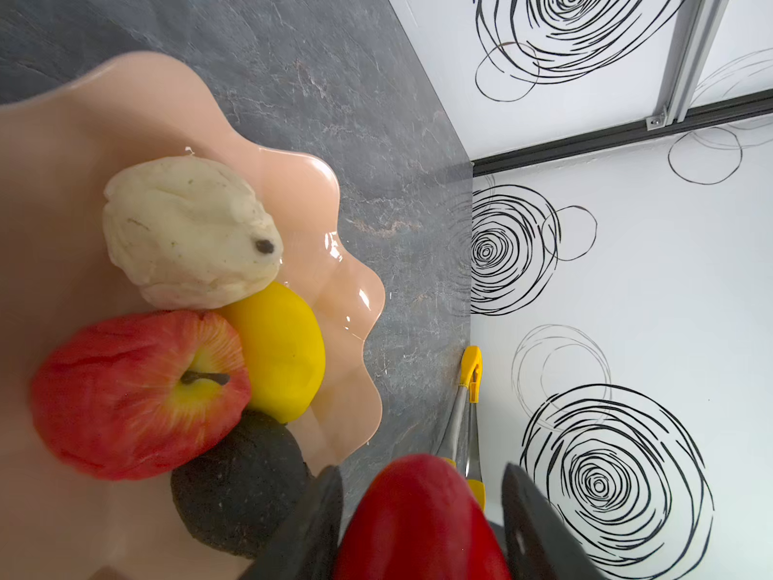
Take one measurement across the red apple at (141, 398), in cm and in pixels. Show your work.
Actual size ~ 6.0 cm
Endpoints: (122, 317), (159, 474)
Apparent size = sqrt((159 - 122)**2 + (474 - 317)**2) = 161 px
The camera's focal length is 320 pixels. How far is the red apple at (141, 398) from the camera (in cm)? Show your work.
Depth = focal length * actual size / apparent size = 320 * 6.0 / 161 = 11.9 cm
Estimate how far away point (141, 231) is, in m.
0.12
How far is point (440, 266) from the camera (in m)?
0.57
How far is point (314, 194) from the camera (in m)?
0.22
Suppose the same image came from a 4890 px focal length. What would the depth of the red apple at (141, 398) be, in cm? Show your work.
Depth = focal length * actual size / apparent size = 4890 * 6.0 / 161 = 182.2 cm
